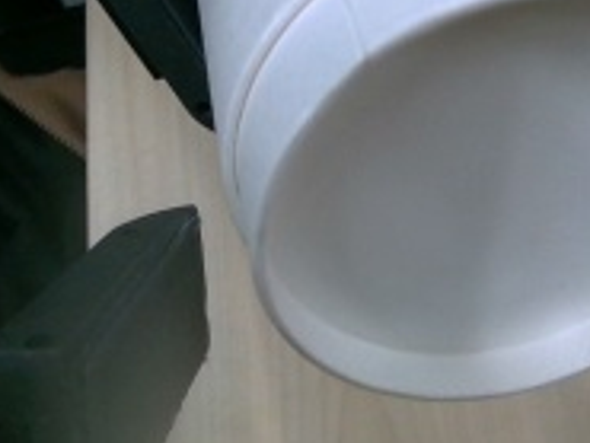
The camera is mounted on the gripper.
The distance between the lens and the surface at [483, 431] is 0.163 metres.
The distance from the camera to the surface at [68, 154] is 0.303 metres.
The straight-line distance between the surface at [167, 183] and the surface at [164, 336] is 0.131 metres.
